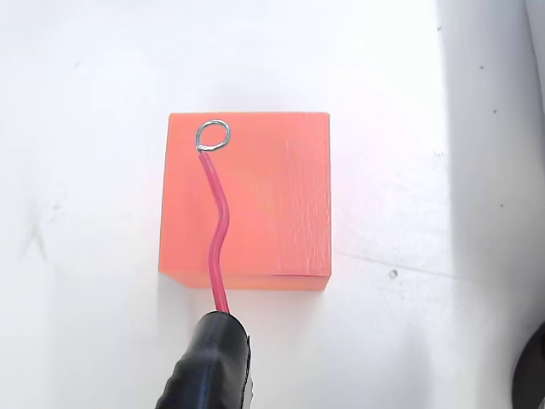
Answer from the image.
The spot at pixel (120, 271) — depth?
0.202 metres.
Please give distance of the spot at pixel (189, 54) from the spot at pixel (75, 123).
0.053 metres.
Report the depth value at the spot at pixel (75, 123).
0.215 metres.
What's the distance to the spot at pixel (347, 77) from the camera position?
0.220 metres.
